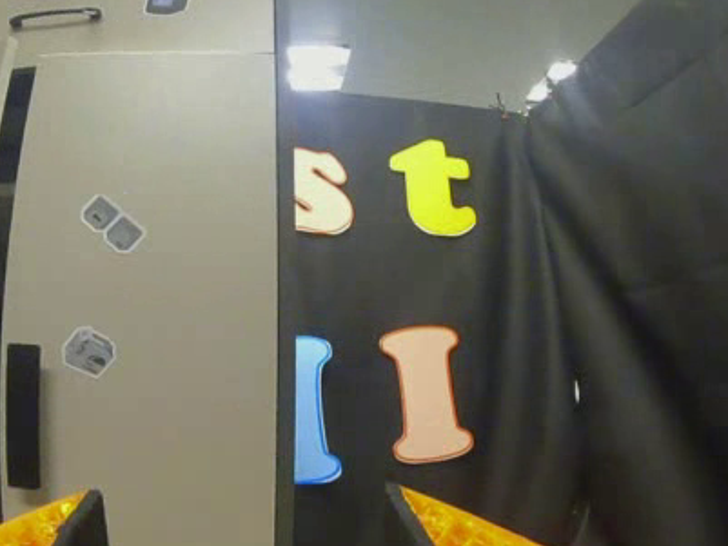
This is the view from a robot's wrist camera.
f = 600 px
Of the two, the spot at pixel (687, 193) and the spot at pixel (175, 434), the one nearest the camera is the spot at pixel (175, 434).
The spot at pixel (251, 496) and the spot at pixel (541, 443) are 82.8 cm apart.
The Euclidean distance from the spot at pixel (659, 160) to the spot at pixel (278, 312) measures 80.8 cm.
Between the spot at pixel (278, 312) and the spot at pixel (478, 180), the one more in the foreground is the spot at pixel (278, 312).
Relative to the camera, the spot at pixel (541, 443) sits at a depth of 111.3 cm.
